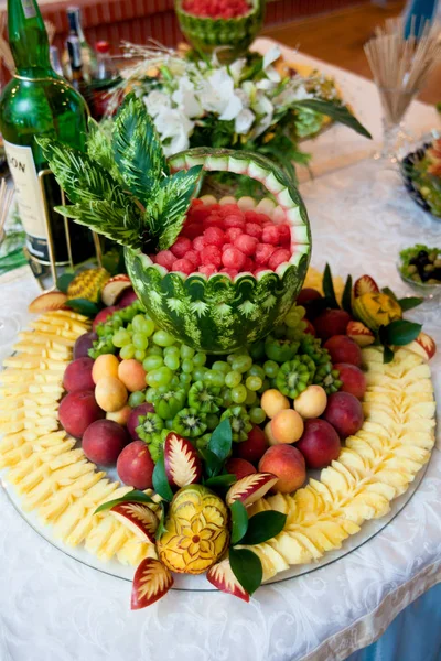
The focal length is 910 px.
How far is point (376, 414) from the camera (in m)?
1.33
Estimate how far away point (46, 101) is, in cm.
151.2
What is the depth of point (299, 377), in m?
1.31
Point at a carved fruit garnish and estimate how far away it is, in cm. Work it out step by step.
Position in the image: (194, 531)
Opposite edges: (181, 573), (205, 487)
Span in the image = sqrt((205 - 181)^2 + (573 - 487)^2) = 89 px
Real span: about 11.0 cm
Distance from the camera = focal length * real span / span in the image = 910 * 11.0 / 89 = 112.5 cm
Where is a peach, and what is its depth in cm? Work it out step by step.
Position in the image: (136, 466)
Opposite edges: (132, 441), (139, 488)
Span in the image = sqrt((139 - 132)^2 + (488 - 441)^2) = 48 px
Real span: about 6.5 cm
Distance from the camera = focal length * real span / span in the image = 910 * 6.5 / 48 = 123.2 cm
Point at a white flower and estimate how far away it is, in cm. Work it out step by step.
Position in the image: (221, 96)
Opposite edges: (214, 73), (228, 119)
Span in the image = sqrt((228 - 214)^2 + (119 - 73)^2) = 48 px
Real span: about 9.1 cm
Distance from the camera = focal length * real span / span in the image = 910 * 9.1 / 48 = 172.5 cm
